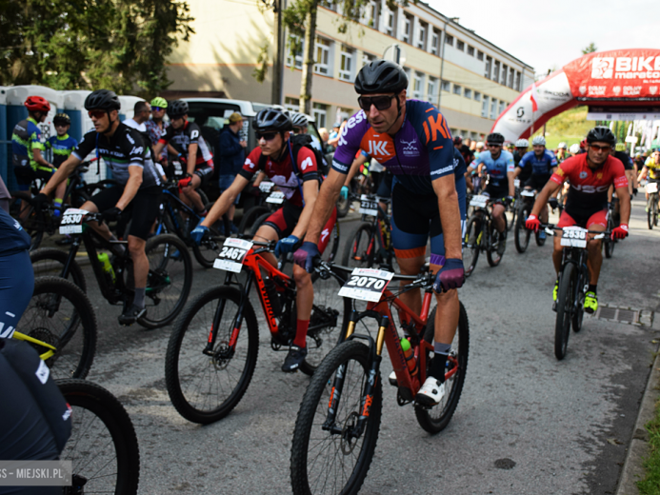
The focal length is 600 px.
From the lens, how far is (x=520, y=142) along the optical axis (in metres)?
12.3

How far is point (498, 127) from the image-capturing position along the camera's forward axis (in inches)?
812

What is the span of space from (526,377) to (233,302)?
2580 mm

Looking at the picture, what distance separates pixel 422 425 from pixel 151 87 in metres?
22.6

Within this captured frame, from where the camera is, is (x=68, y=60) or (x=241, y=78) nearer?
(x=68, y=60)

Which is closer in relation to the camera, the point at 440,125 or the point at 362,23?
the point at 440,125

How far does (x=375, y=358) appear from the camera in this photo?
9.20 ft

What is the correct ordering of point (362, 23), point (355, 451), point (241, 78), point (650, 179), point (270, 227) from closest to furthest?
1. point (355, 451)
2. point (270, 227)
3. point (650, 179)
4. point (241, 78)
5. point (362, 23)

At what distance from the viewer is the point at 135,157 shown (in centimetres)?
501

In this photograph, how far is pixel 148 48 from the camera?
22.9 metres

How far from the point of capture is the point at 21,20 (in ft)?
75.4

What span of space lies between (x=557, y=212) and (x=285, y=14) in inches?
420

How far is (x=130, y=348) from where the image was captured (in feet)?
16.4

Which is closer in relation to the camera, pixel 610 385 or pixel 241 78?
pixel 610 385

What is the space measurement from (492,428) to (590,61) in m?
18.2

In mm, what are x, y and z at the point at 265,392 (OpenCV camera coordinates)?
(-466, 1044, 4280)

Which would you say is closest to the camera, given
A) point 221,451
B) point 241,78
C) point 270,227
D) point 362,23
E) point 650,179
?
point 221,451

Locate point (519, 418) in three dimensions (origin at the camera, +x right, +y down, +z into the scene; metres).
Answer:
(1.30, 1.17, 4.09)

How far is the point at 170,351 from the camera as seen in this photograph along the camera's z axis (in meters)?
3.45

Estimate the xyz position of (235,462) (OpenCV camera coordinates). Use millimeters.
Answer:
(-521, 1186, 3289)

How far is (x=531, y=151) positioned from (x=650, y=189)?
15.9 ft

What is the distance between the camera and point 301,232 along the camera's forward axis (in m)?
4.06

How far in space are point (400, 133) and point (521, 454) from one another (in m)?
2.03
